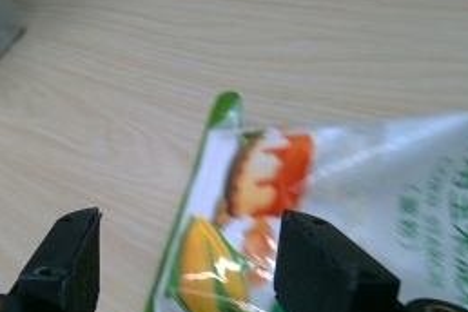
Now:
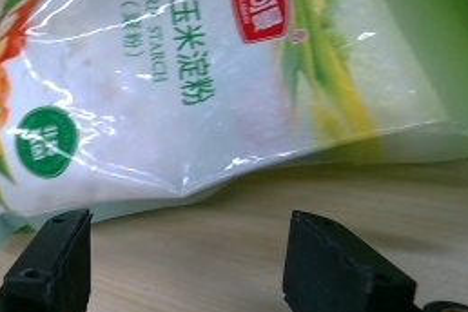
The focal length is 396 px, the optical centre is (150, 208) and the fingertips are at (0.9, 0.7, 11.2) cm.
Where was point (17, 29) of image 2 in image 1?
[287, 184]
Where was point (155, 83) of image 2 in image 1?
[432, 287]
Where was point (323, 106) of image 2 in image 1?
out of view
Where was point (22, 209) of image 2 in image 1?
out of view
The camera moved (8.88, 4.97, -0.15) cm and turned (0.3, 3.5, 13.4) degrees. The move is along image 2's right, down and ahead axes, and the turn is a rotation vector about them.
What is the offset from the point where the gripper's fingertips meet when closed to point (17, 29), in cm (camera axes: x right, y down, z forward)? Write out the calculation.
Same point in image 1: (287, 184)
Lens distortion: small
Without the rotation = (287, 184) rotated by (-0.3, -3.5, -13.4) degrees = (252, 159)
Disparity in x = 252 - 17 = 235 px
Pixels from centre = 252 - 150 = 102 px
Depth = (focal length × move right - pixels from centre × move ahead) / disparity = (396 × 8.88 - 102 × (-0.15)) / 235 = (3516.48 - (-15.3)) / 235 = 3531.78 / 235 = 15.0 cm
Right of the camera = (x - centre x) × depth / focal length = (17 - 150) × 15.0 / 396 = -5.0 cm
Down from the camera = (y - centre y) × depth / focal length = (29 - 208) × 15.0 / 396 = -6.8 cm
Offset = (right, down, depth) - fingertips = (-5.0, -6.8, 15.0) - (0.9, 0.7, 11.2) = (-5.9, -7.5, 3.8) cm
Would the fingertips close on that exact spot? no
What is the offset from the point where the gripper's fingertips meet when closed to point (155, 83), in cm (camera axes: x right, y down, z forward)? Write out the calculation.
Same point in image 1: (432, 287)
Lens distortion: small
Without the rotation = (432, 287) rotated by (-0.3, -3.5, -13.4) degrees = (408, 224)
Disparity in x = 408 - 155 = 253 px
Pixels from centre = 408 - 150 = 258 px
Depth = (focal length × move right - pixels from centre × move ahead) / disparity = (396 × 8.88 - 258 × (-0.15)) / 253 = (3516.48 - (-38.7)) / 253 = 3555.18 / 253 = 14.1 cm
Right of the camera = (x - centre x) × depth / focal length = (155 - 150) × 14.1 / 396 = 0.2 cm
Down from the camera = (y - centre y) × depth / focal length = (83 - 208) × 14.1 / 396 = -4.5 cm
Offset = (right, down, depth) - fingertips = (0.2, -4.5, 14.1) - (0.9, 0.7, 11.2) = (-0.7, -5.2, 2.9) cm
Would the fingertips close on that exact spot? no
